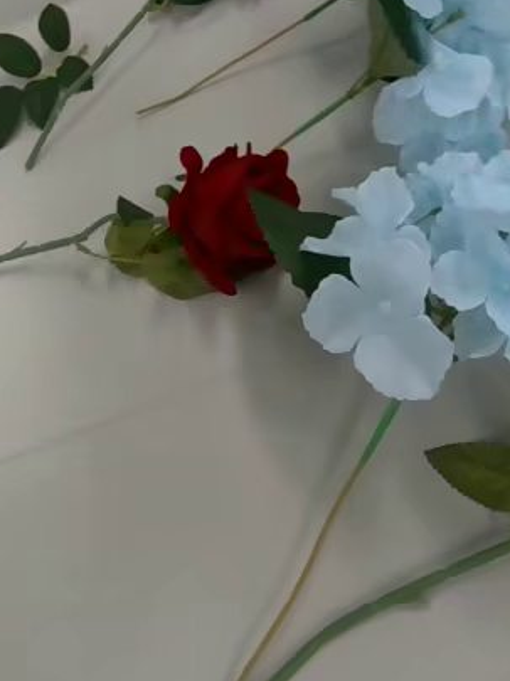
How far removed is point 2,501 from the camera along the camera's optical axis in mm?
388

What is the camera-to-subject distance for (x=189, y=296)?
1.362 feet

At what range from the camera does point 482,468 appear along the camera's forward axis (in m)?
0.321

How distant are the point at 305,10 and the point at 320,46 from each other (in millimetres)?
46

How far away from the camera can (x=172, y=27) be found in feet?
1.797

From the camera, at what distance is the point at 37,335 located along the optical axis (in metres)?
0.439

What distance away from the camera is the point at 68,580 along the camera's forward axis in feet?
1.163

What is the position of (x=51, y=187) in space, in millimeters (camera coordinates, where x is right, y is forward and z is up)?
(-158, 502, 119)

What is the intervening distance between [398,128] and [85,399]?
9.60 inches

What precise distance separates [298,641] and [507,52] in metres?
0.327

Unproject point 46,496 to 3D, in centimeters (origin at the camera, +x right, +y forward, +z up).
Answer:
(-12.3, 38.1, -9.2)

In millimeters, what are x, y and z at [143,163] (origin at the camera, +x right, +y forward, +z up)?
(-82, 483, 131)

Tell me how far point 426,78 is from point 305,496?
22.6 cm

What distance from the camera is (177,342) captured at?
0.404 m

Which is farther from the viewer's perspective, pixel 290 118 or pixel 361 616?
pixel 290 118

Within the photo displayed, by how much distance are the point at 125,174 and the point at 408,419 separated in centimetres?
27.7

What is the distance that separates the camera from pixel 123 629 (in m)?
0.334

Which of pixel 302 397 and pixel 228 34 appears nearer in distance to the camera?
pixel 302 397

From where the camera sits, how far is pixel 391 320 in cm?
26.3

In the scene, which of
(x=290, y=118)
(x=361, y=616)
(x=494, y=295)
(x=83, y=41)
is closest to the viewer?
(x=494, y=295)

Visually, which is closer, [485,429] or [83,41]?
[485,429]

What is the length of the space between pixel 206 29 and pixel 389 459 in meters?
0.385

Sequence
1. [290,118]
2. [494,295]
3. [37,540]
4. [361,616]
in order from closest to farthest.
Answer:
1. [494,295]
2. [361,616]
3. [37,540]
4. [290,118]
